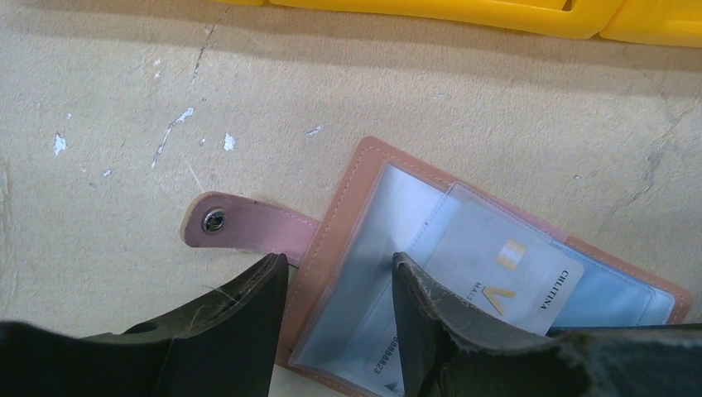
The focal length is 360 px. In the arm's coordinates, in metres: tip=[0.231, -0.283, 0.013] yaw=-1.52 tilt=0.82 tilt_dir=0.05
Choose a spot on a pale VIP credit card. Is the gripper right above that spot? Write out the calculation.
Pale VIP credit card: at (496, 262)
Spot straight below the gripper: (338, 259)
Gap right in the picture ≈ 0.069 m
Gap up in the picture ≈ -0.001 m
Picture right, in the arm's axes = (cos(yaw), sin(yaw)) = (cos(-1.52), sin(-1.52)) = (0.051, -0.999)
Picture up, in the arm's axes = (-sin(yaw), cos(yaw)) = (0.999, 0.051)
Move = gap right × picture right + gap up × picture up = 0.069 × (0.051, -0.999) + (-0.001) × (0.999, 0.051) = (0.003, -0.069) m
Goal = tip + move = (0.231, -0.283) + (0.003, -0.069) = (0.234, -0.352) m
Length of the move = √(0.003² + (-0.069)²) = 0.069 m
Lined up (within 0.02 m)? 0.069 ≥ 0.02, so no
